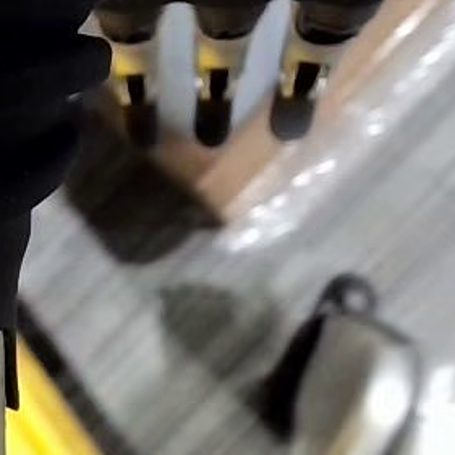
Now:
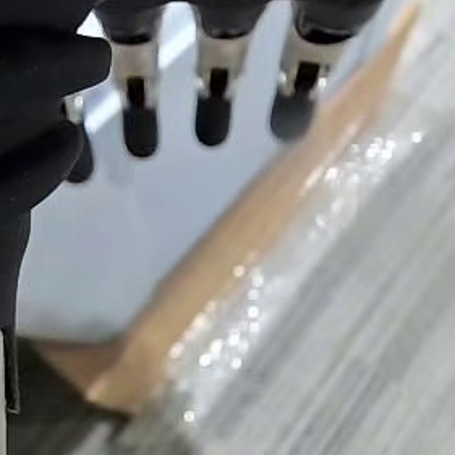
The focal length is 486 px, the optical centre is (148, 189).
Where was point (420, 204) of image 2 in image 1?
out of view
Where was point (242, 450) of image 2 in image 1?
[328, 262]
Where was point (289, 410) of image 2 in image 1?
[379, 231]
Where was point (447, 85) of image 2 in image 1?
out of view
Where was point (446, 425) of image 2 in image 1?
out of view
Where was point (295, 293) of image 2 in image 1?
[397, 124]
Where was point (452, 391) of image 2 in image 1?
out of view
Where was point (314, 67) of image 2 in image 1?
on the gripper
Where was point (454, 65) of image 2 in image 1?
out of view
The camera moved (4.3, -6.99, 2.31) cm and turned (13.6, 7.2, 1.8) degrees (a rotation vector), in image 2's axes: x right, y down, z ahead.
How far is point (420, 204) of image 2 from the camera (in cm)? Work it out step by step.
In image 1: out of view, so can't triangulate
Depth by eye ~ 61.8 cm
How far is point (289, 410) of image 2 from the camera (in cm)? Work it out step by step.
In image 1: (379, 231)
Lens distortion: small
Without the rotation = (379, 231) rotated by (-13.6, -7.2, -1.8) degrees = (320, 340)
Parallax in y = 340 - 410 = -70 px
Pixels from centre = 340 - 189 = 151 px
Depth = (focal length * move down - pixels from centre * move ahead) / parallax = (486 * (-6.99) - 151 * 2.31) / (-70) = (-3397.14 - 348.81) / (-70) = -3745.95 / (-70) = 53.5 cm
